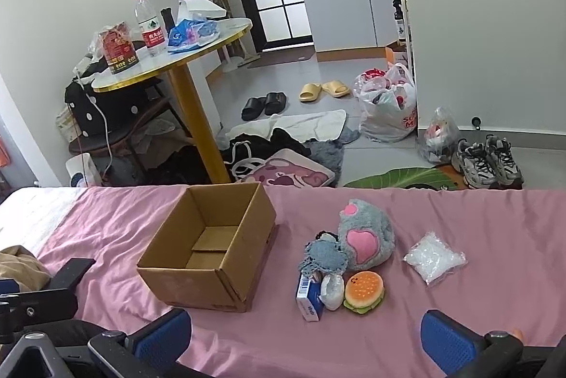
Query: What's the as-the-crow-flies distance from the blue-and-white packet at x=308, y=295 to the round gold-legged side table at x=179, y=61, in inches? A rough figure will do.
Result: 28
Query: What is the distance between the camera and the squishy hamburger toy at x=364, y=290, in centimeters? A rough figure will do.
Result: 46
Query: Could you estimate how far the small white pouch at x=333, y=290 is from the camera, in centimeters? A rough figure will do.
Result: 46
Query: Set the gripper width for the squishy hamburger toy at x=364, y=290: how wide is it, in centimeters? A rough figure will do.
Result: 5
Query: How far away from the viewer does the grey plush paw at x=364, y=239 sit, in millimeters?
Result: 484
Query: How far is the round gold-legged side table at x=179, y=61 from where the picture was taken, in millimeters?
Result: 806
